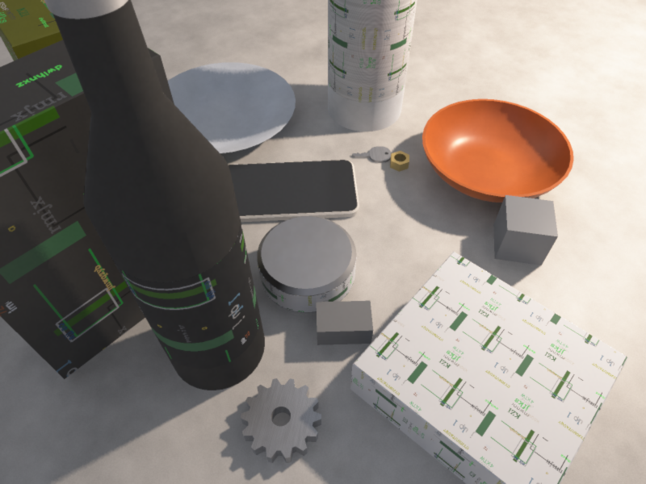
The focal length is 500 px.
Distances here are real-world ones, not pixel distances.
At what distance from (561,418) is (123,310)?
32.8cm

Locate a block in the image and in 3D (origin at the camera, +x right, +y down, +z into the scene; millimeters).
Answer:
(344, 323), at (17, 64, 398)

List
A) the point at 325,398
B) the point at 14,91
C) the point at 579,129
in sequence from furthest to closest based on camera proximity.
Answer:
the point at 579,129, the point at 325,398, the point at 14,91

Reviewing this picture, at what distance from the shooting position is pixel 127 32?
7.54 inches

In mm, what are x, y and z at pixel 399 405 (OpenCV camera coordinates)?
(52, 110, 340)

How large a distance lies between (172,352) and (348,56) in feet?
1.104

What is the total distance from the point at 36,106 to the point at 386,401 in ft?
0.925

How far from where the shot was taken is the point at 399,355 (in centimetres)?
35.5

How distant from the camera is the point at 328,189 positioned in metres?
0.509

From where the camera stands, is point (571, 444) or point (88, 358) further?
point (88, 358)

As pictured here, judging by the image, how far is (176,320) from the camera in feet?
0.991

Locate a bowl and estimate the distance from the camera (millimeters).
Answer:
[497,149], 550 millimeters

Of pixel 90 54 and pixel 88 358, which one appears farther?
pixel 88 358

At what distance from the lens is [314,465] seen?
0.353 meters

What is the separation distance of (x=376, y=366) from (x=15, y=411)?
0.273 meters

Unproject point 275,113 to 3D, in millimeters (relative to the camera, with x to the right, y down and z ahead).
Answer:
(-55, -149, 581)

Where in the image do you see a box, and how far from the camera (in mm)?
(487, 378), 344 mm

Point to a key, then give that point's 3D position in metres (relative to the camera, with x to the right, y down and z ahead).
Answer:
(375, 154), at (0.058, -0.095, 0.548)

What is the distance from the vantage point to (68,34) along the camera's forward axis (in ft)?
0.609

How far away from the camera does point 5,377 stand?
395mm

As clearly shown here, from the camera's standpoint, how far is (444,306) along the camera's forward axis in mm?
380
